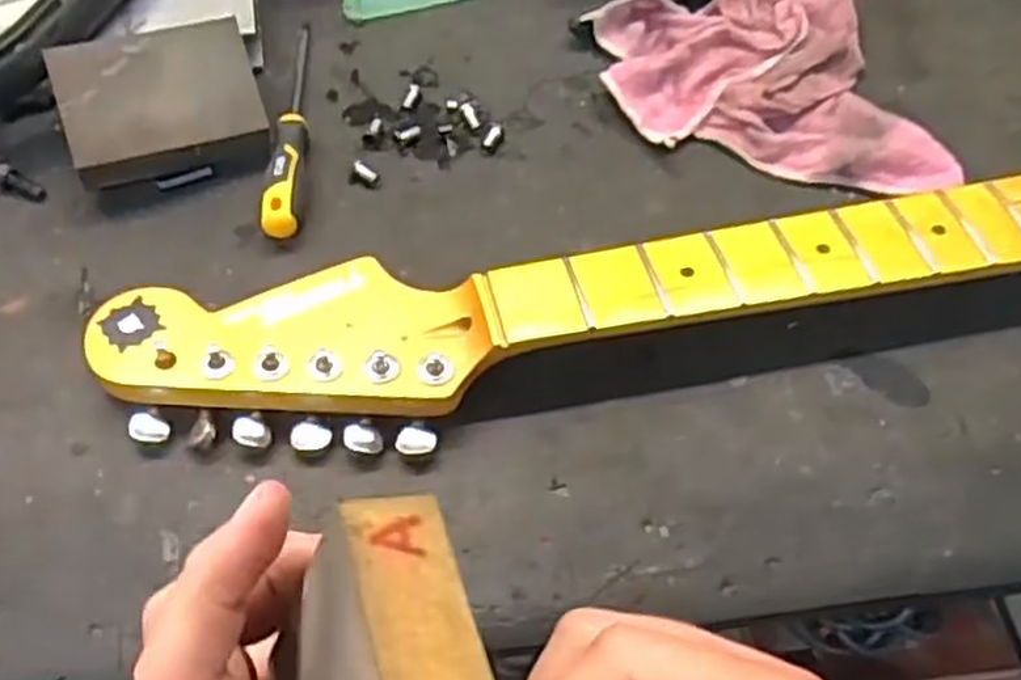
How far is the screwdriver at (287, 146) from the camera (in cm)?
49.1
